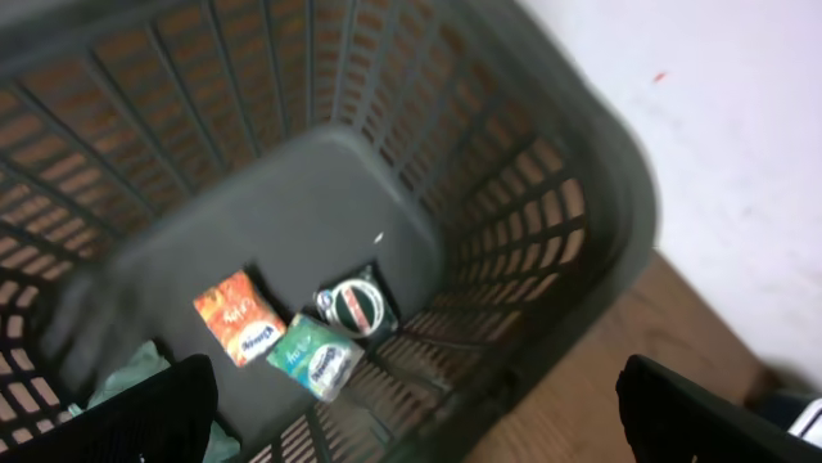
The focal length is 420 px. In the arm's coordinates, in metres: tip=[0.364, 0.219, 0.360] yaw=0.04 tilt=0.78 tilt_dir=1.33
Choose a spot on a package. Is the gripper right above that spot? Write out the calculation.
Package: at (247, 327)
Going straight down, the gripper lands at: (324, 359)
Offset right in the image ≈ -0.068 m
Offset up in the image ≈ 0.027 m
Image right, in the arm's axes = (cos(yaw), sin(yaw)) = (cos(0.04), sin(0.04)) = (0.999, 0.040)
Image up, in the arm's axes = (-sin(yaw), cos(yaw)) = (-0.040, 0.999)
Move = offset right × image right + offset up × image up = -0.068 × (0.999, 0.040) + 0.027 × (-0.040, 0.999) = (-0.069, 0.024) m
Target = tip + move = (0.364, 0.219) + (-0.069, 0.024) = (0.295, 0.243) m
Distance to move = √((-0.069)² + 0.024²) = 0.073 m
Lined up (within 0.02 m)? 0.073 ≥ 0.02, so no
